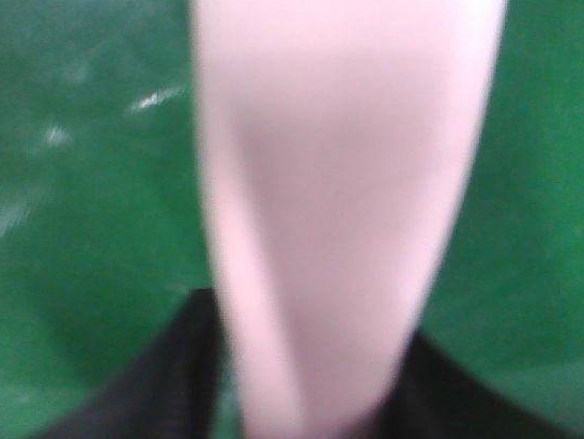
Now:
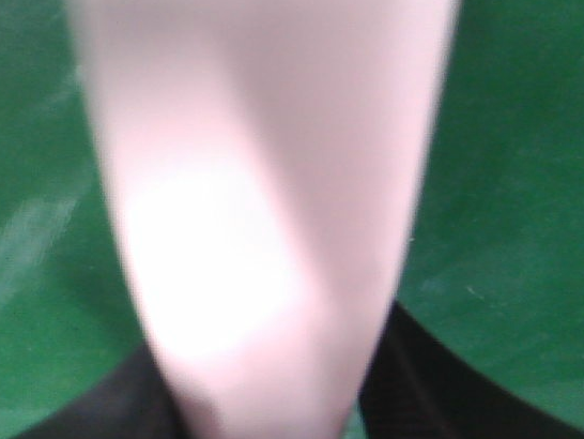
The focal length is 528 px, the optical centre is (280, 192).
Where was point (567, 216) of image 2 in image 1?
[546, 128]
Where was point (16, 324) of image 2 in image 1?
out of view
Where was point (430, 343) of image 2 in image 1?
on the gripper
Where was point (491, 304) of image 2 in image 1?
[467, 230]
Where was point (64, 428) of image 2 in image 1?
on the gripper
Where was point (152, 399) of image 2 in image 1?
on the gripper
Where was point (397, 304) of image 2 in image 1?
on the gripper
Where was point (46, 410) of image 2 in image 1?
out of view
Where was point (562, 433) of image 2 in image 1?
on the gripper
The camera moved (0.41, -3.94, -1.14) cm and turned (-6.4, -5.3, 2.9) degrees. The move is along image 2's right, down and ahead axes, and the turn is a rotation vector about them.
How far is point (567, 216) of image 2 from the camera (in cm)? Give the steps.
Same point in image 1: (546, 128)
Lens distortion: small
Without the rotation = (546, 128) rotated by (6.4, 5.3, -2.9) degrees = (612, 46)
Shift in y = 46 - 216 = -170 px
Pixels from centre = 46 - 192 = -146 px
Depth = (focal length × move down - pixels from centre × move ahead) / shift = (528 × (-3.94) - (-146) × (-1.14)) / (-170) = (-2080.32 - 166.44) / (-170) = -2246.76 / (-170) = 13.2 cm
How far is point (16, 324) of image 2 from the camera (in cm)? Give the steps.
Same point in image 1: out of view, so can't triangulate
Estimated depth ≈ 15.2 cm
